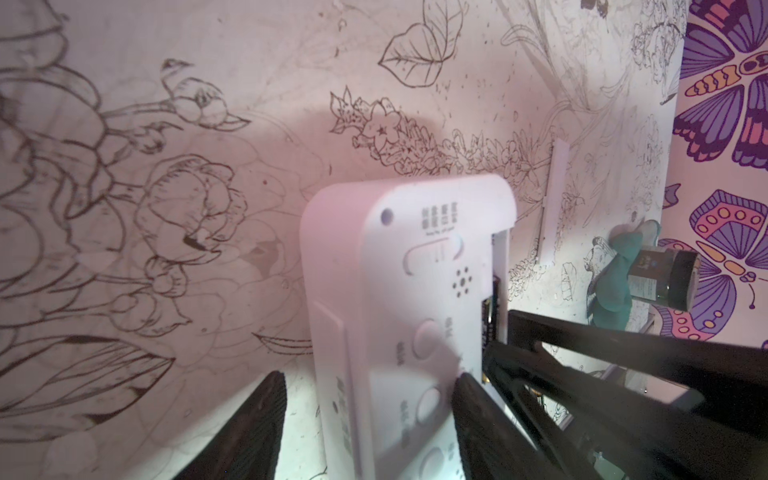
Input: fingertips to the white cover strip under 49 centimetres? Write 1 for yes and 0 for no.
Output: 1
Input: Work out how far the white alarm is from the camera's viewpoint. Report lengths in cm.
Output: Approx. 7.8 centimetres.
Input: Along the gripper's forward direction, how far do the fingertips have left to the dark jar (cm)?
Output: Approx. 20.0 centimetres.
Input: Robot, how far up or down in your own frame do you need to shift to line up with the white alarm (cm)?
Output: Up by 4.4 centimetres.
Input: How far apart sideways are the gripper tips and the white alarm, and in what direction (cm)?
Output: Right by 1.3 centimetres.
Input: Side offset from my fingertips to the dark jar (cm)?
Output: Right by 34.5 centimetres.
